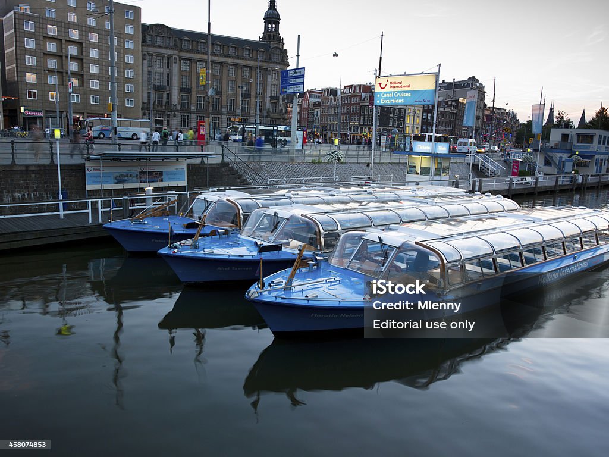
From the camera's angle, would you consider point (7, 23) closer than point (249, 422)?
No

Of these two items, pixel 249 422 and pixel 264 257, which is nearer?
pixel 249 422

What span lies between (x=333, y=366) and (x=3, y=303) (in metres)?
9.70

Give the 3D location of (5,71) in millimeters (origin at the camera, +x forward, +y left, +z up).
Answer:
(70438, 42434, 22207)

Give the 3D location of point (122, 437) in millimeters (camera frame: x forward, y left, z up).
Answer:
(8148, 2979, -3417)

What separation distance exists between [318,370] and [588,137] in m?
64.3

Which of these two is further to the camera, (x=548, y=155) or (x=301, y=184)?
(x=548, y=155)

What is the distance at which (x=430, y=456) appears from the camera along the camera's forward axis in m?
7.93

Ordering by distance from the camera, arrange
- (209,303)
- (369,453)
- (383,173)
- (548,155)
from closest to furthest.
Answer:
(369,453)
(209,303)
(383,173)
(548,155)

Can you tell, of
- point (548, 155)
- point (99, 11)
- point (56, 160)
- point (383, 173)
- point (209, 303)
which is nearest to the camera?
point (209, 303)

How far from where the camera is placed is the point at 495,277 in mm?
13914

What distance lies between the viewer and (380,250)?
43.9 feet

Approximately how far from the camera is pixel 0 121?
59812mm

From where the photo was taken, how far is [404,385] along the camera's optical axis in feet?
34.0

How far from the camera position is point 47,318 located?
13086 millimetres

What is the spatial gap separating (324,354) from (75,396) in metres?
5.27

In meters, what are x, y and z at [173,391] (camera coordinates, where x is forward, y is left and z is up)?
(9.60, 2.53, -3.14)

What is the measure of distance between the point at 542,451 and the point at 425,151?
29602 millimetres

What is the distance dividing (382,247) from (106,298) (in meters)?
8.41

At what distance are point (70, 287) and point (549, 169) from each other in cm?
6031

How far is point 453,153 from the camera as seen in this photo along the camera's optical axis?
3606cm

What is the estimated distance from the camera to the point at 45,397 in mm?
9203

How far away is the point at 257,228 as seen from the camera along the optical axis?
58.2ft
